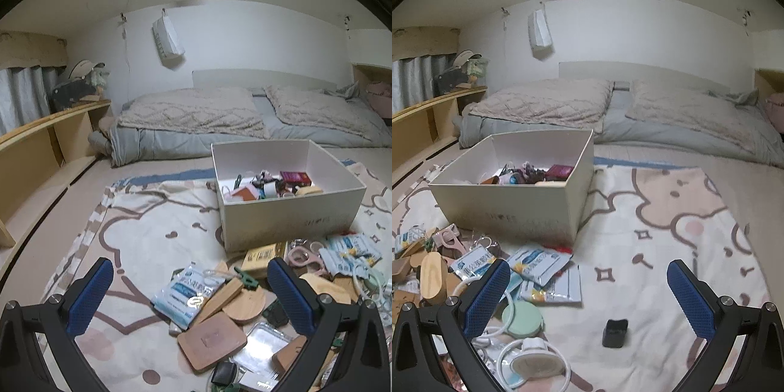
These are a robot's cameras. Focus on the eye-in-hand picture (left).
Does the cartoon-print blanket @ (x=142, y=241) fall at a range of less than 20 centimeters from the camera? nope
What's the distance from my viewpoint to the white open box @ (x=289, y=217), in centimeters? about 28.2 centimeters
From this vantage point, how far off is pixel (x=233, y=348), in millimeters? about 159 millimeters
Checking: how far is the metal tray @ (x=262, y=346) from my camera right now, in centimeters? about 16.9 centimeters
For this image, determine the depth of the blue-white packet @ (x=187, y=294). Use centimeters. about 23.1 centimeters
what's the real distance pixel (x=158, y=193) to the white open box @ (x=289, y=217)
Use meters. about 0.333 meters
